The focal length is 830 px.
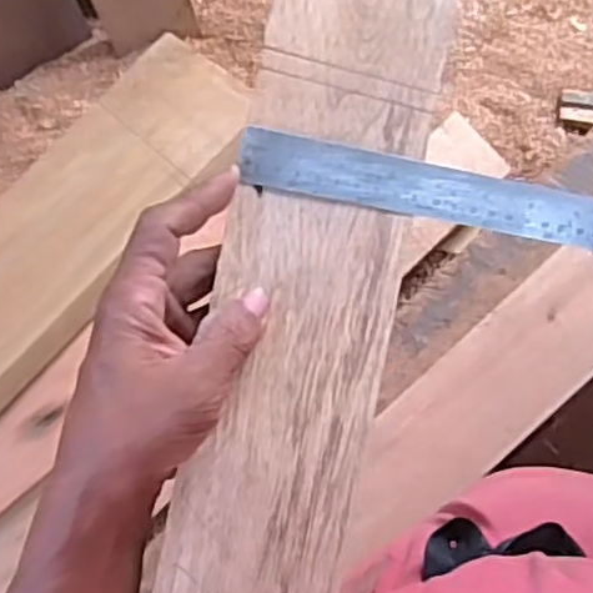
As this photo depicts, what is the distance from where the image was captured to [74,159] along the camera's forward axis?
1001mm

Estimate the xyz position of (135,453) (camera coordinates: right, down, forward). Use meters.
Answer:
(-0.069, 0.069, 0.367)

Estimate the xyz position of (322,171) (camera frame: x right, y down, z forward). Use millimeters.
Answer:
(14, -61, 414)

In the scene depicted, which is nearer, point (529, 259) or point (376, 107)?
point (376, 107)

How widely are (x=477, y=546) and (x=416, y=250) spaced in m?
0.47

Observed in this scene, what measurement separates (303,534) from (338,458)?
0.04 m

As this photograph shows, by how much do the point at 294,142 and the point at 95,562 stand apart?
8.65 inches

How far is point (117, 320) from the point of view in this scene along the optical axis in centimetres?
38.1

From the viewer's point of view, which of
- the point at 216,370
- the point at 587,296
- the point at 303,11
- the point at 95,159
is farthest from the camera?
the point at 95,159

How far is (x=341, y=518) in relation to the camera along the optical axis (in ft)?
1.34

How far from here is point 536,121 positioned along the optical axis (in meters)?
0.98

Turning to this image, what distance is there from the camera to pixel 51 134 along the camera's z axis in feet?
3.44

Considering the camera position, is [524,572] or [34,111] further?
[34,111]

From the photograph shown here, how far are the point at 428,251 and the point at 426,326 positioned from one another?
0.419ft

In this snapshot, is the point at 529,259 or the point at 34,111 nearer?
the point at 529,259

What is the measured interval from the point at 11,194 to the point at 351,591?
2.205 feet

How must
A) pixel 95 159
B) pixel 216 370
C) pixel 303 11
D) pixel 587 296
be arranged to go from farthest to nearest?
pixel 95 159
pixel 587 296
pixel 303 11
pixel 216 370

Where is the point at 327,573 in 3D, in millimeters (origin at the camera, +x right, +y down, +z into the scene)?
(16, 139, 408)

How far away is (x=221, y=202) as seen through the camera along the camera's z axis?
40.2 cm

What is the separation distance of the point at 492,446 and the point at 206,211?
0.44 m

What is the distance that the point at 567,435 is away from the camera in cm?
131.5

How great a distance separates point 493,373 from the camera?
738 mm

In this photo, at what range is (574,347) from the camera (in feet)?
2.41
